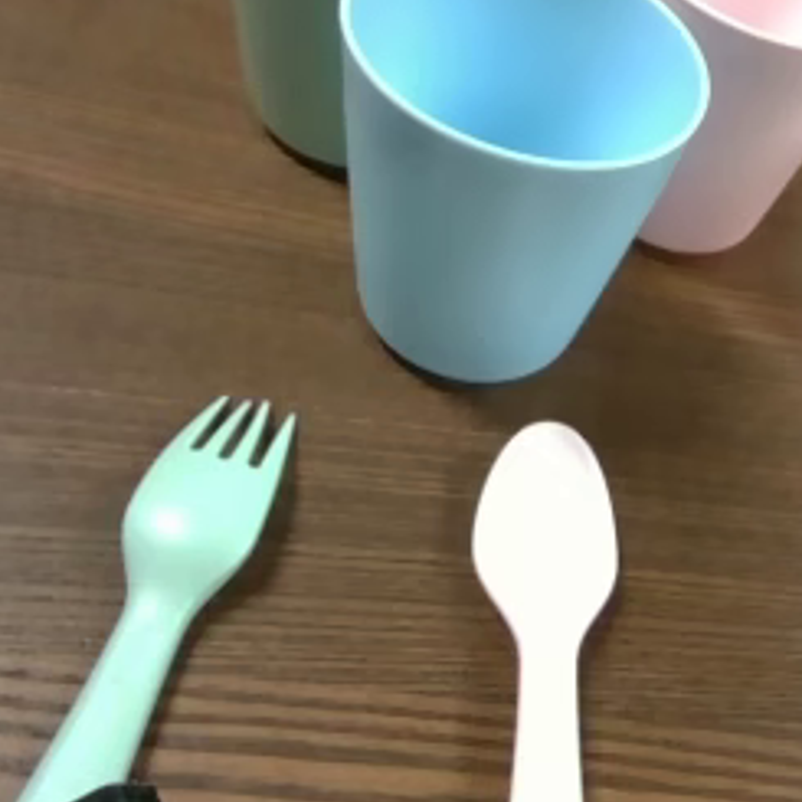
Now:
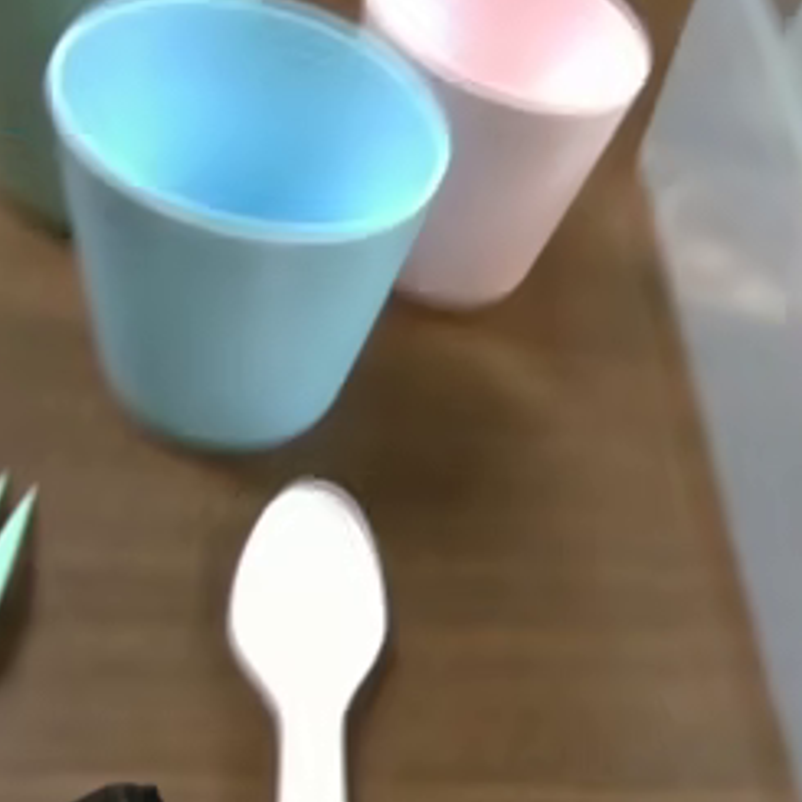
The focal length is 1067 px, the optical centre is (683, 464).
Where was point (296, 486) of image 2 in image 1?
[534, 422]
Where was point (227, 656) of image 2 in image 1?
[467, 583]
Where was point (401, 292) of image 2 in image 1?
[645, 233]
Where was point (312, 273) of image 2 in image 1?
[568, 206]
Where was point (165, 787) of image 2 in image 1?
[411, 702]
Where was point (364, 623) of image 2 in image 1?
[598, 561]
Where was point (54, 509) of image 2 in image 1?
[315, 428]
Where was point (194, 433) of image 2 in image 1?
[442, 365]
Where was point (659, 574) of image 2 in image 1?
out of view
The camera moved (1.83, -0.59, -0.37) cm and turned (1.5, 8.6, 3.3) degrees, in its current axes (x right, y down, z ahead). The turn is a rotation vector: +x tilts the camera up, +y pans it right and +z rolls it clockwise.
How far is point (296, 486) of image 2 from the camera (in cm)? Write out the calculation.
Same point in image 1: (534, 422)
Lens distortion: small
Without the rotation = (534, 422) rotated by (-1.5, -8.6, -3.3) degrees = (365, 463)
Shift in x = 365 - 296 = 69 px
Pixels from centre = 365 - 683 = -318 px
Depth = (focal length * move right - pixels from centre * move ahead) / shift = (1067 * 1.83 - (-318) * (-0.37)) / 69 = (1952.61 - 117.66) / 69 = 1834.95 / 69 = 26.6 cm
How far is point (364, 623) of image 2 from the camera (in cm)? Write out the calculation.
Same point in image 1: (598, 561)
Lens distortion: small
Without the rotation = (598, 561) rotated by (-1.5, -8.6, -3.3) degrees = (440, 601)
Shift in x = 440 - 364 = 76 px
Pixels from centre = 440 - 683 = -243 px
Depth = (focal length * move right - pixels from centre * move ahead) / shift = (1067 * 1.83 - (-243) * (-0.37)) / 76 = (1952.61 - 89.91) / 76 = 1862.7 / 76 = 24.5 cm
